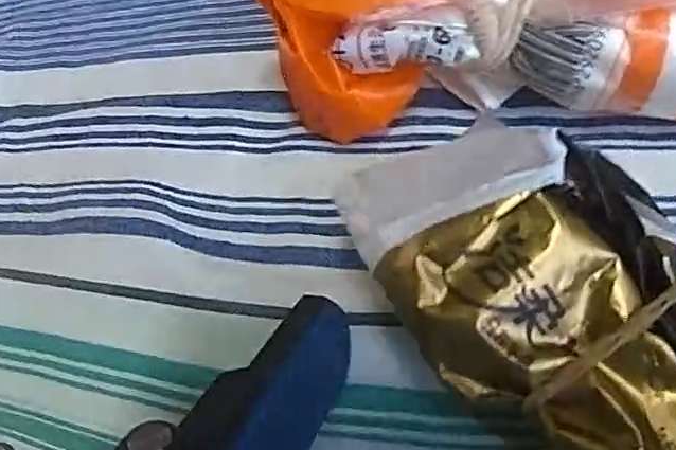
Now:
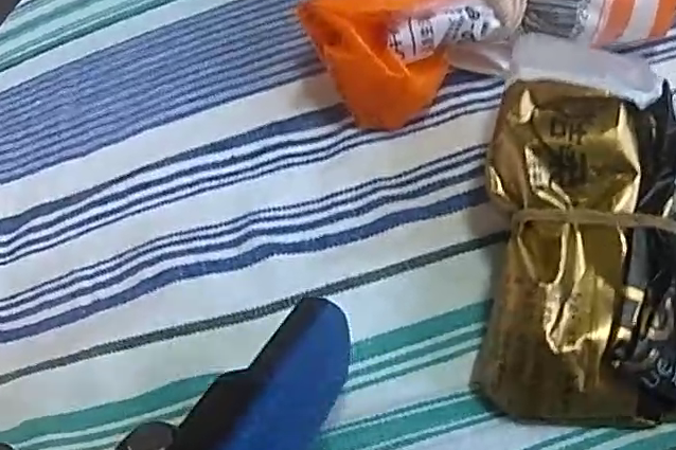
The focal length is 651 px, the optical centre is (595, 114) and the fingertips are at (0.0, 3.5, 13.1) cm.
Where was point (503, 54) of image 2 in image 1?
[488, 88]
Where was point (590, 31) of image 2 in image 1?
[593, 94]
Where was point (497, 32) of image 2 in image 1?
[476, 62]
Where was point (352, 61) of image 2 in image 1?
[292, 58]
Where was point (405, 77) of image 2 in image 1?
[343, 94]
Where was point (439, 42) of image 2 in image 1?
[397, 60]
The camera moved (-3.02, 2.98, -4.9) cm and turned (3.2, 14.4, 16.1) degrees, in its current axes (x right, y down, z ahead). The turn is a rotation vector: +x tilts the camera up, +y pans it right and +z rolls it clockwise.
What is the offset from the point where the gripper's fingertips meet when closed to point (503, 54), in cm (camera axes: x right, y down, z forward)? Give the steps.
Match in image 1: (488, 88)
Lens distortion: small
Corrected for the turn = (488, 88) rotated by (-3.2, -14.4, -16.1) degrees = (313, 181)
Parallax in x = 313 - 503 = -190 px
Pixels from centre = 313 - 595 = -282 px
Depth = (focal length × move right - pixels from centre × move ahead) / parallax = (651 × (-3.02) - (-282) × (-4.9)) / (-190) = (-1966.02 - 1381.8) / (-190) = -3347.82 / (-190) = 17.6 cm
Right of the camera = (x - centre x) × depth / focal length = (503 - 595) × 17.6 / 651 = -2.5 cm
Down from the camera = (y - centre y) × depth / focal length = (54 - 114) × 17.6 / 651 = -1.6 cm
From the fingertips = (right, down, depth) - fingertips = (-2.5, -1.6, 17.6) - (0.0, 3.5, 13.1) = (-2.5, -5.1, 4.5) cm
Is that point where the fingertips would close? no
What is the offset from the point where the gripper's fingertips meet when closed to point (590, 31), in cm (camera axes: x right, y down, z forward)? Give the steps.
Match in image 1: (593, 94)
Lens distortion: small
Corrected for the turn = (593, 94) rotated by (-3.2, -14.4, -16.1) degrees = (427, 155)
Parallax in x = 427 - 590 = -163 px
Pixels from centre = 427 - 595 = -168 px
Depth = (focal length × move right - pixels from centre × move ahead) / parallax = (651 × (-3.02) - (-168) × (-4.9)) / (-163) = (-1966.02 - 823.2) / (-163) = -2789.22 / (-163) = 17.1 cm
Right of the camera = (x - centre x) × depth / focal length = (590 - 595) × 17.1 / 651 = -0.1 cm
Down from the camera = (y - centre y) × depth / focal length = (31 - 114) × 17.1 / 651 = -2.2 cm
From the fingertips = (right, down, depth) - fingertips = (-0.1, -2.2, 17.1) - (0.0, 3.5, 13.1) = (-0.1, -5.7, 4.0) cm
Is that point where the fingertips would close? no
